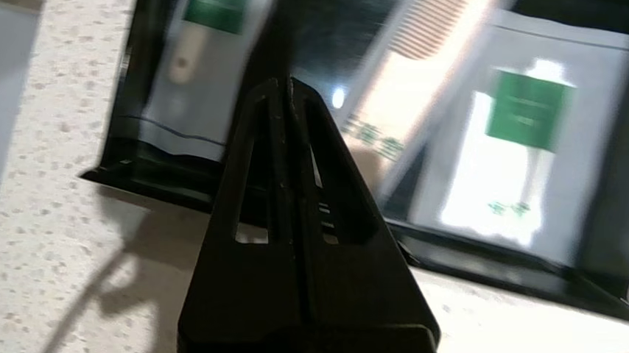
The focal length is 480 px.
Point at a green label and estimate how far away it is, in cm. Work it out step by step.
Pixel: (529, 143)
Endpoints: (491, 102), (559, 119)
Size in the image = √((559 - 491)² + (119 - 102)²) = 70 px
Actual size ≈ 2.7 cm
Distance from the camera = focal length × actual size / size in the image = 480 × 2.7 / 70 = 18.5 cm
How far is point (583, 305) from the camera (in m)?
0.17
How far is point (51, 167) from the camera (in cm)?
24.0
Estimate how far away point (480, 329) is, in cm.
21.8
